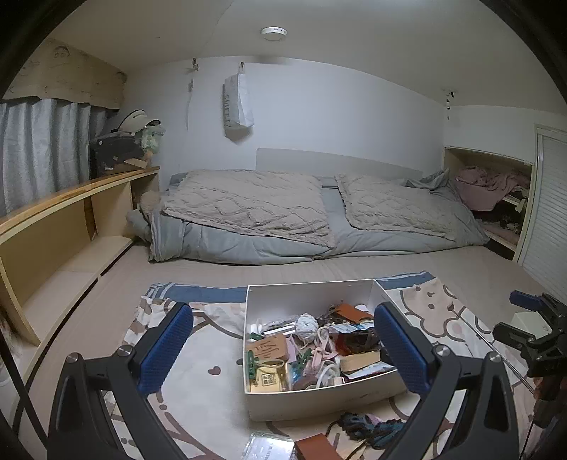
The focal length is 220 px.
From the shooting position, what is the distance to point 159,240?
2.287ft

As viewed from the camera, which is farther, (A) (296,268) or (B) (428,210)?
(B) (428,210)

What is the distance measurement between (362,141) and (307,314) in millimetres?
1135

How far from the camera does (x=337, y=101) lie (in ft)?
3.444

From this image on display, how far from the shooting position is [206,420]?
0.254 metres

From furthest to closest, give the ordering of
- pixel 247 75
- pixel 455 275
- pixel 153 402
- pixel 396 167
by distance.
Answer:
1. pixel 396 167
2. pixel 247 75
3. pixel 455 275
4. pixel 153 402

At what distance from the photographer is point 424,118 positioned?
1.129 m

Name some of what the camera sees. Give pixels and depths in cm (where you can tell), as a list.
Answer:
- clear case (268,449)
- white box (319,400): 25.0 cm
- low wooden shelf (64,219)

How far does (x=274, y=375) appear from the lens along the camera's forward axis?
31.8 cm

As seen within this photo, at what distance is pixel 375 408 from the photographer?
0.281 meters

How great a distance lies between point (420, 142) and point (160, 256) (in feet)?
5.602

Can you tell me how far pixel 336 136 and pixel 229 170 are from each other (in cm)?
64.7

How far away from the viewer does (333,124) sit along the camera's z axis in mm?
1104

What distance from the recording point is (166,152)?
3.393ft

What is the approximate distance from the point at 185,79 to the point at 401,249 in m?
1.451

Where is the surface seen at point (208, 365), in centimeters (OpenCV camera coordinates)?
(-14.6, 24.9, 37.1)

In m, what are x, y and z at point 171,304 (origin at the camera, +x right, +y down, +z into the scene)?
(-0.278, 0.158, 0.487)

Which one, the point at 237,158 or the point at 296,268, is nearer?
the point at 296,268
